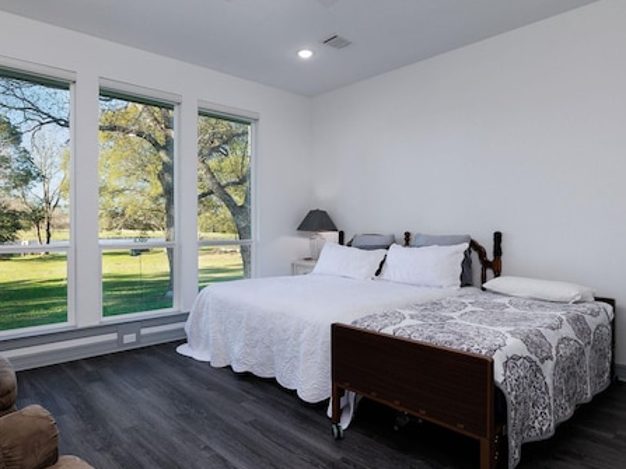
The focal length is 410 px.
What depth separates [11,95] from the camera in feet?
11.9

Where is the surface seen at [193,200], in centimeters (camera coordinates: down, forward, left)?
(-38, 464, 135)

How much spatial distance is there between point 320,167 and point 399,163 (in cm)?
132

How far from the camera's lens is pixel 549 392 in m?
2.14

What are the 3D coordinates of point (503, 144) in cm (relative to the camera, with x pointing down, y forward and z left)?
(-86, 397, -181)

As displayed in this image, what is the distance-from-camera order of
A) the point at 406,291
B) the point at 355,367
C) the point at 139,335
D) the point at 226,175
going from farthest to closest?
the point at 226,175 > the point at 139,335 > the point at 406,291 > the point at 355,367

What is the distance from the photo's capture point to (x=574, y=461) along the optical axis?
2.22 m

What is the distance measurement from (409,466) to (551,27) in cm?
372

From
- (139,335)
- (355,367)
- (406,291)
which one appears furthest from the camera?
(139,335)

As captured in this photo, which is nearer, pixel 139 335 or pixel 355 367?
pixel 355 367

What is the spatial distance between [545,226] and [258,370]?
9.17 feet

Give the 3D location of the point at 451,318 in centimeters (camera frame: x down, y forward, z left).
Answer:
(52, 257, -85)

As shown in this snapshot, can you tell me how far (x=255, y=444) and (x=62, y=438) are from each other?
3.75ft

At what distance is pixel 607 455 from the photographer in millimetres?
2265

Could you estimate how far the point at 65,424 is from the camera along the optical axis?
2.60 meters

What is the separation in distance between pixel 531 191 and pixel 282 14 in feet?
8.88

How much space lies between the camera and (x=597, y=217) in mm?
3435

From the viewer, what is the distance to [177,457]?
2256 mm

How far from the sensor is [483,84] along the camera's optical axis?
4097 millimetres

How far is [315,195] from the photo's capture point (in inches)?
230

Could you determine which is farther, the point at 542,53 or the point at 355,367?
the point at 542,53

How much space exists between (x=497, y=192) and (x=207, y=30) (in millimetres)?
3126
